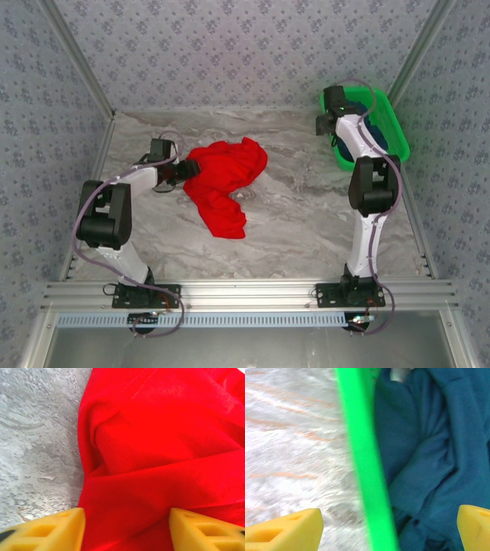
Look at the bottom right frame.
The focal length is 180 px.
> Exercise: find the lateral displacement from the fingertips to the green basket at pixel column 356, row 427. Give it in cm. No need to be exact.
left by 2
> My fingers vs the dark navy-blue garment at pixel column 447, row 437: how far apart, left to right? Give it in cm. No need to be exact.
right by 5
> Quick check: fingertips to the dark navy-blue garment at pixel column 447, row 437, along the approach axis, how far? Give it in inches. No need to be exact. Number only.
3
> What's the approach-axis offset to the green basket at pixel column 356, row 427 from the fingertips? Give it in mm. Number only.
42
